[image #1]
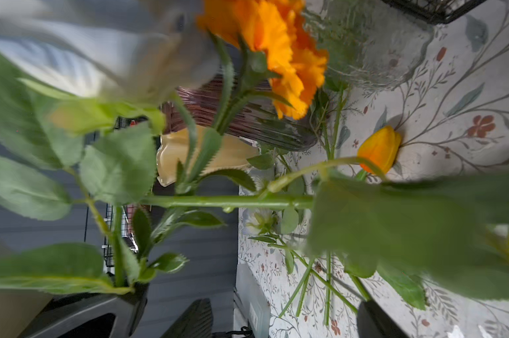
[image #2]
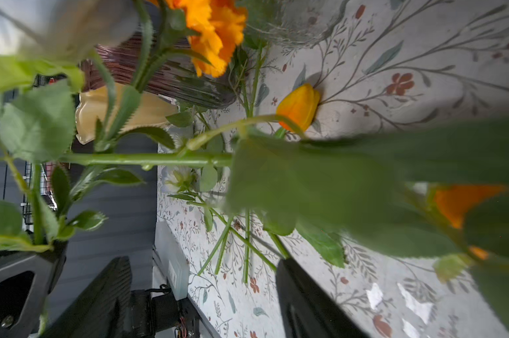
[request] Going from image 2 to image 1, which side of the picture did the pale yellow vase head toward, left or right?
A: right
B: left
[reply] A
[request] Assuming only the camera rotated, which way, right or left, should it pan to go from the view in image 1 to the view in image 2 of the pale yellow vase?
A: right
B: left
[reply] A
